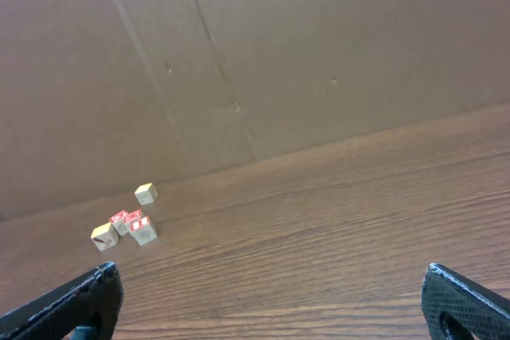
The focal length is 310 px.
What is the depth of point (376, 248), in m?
0.340
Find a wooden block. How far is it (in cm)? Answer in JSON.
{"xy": [105, 237], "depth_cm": 51.6}
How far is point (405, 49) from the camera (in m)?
0.524
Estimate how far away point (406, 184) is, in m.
0.424
